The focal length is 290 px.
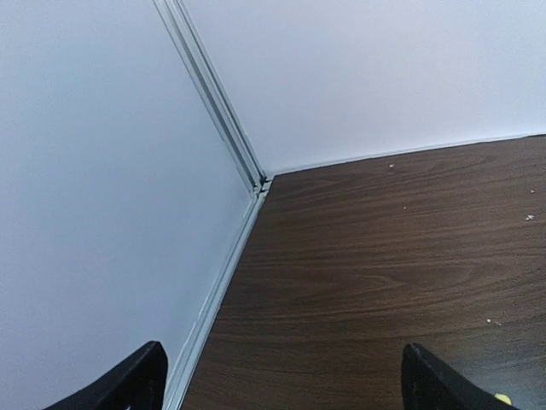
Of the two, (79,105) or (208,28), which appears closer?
(79,105)

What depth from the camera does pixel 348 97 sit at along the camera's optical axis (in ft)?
1.390

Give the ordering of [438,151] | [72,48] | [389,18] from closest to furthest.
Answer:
[72,48]
[389,18]
[438,151]

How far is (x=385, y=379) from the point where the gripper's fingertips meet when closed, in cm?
15.1

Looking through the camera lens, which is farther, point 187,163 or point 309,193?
point 309,193

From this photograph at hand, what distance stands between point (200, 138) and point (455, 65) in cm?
41.3

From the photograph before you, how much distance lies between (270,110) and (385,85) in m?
0.196

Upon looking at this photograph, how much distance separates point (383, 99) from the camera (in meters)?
0.409

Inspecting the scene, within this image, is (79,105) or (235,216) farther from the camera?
(235,216)

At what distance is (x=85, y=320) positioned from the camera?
0.704 feet

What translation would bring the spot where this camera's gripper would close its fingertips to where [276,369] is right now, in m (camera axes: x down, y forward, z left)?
(0.088, 0.140, 0.004)

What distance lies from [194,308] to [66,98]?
0.294 m

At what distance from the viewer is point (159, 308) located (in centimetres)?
30.2

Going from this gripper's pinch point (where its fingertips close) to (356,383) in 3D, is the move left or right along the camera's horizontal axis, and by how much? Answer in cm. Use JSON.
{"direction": "right", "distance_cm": 6.0}

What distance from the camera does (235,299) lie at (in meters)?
0.318

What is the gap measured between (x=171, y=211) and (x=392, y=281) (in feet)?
0.907

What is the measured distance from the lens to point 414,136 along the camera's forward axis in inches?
17.08

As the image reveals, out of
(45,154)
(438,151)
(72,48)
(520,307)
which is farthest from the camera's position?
(438,151)

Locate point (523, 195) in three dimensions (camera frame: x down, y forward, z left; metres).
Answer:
(-0.022, 0.262, -0.296)

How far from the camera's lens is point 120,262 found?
0.269 metres

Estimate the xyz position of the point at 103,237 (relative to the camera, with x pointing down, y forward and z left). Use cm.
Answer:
(2.5, 25.5, 18.0)

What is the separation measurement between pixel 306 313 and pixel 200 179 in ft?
0.839

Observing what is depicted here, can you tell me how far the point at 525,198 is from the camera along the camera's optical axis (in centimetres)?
25.8

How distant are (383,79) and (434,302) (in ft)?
1.077

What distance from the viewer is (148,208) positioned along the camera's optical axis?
12.51 inches

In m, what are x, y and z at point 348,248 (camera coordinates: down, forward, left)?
(0.039, 0.317, -0.077)

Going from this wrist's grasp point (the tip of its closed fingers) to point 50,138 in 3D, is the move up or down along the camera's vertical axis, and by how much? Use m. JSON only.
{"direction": "up", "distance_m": 0.123}
